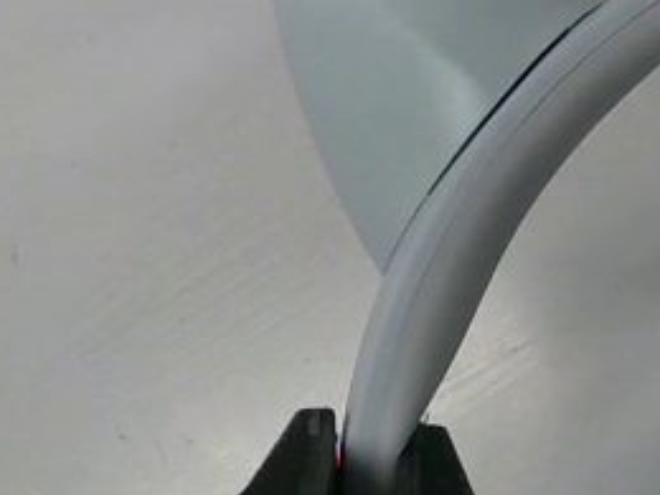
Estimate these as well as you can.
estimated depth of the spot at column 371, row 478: 12.5 cm
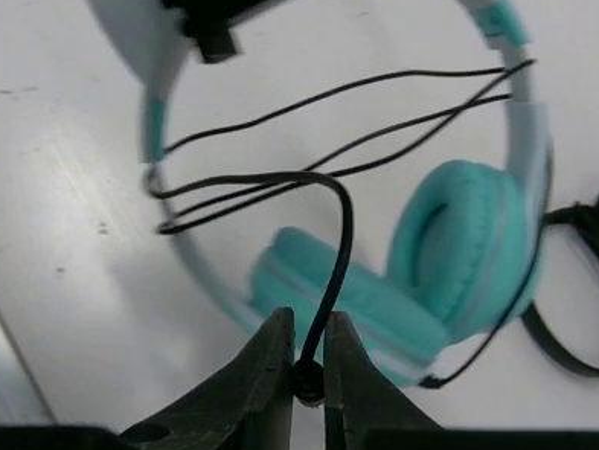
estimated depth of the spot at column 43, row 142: 43.8 cm
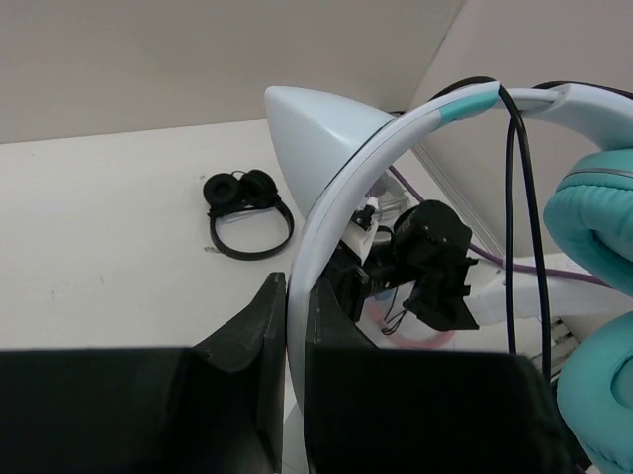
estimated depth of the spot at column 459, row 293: 42.8 cm
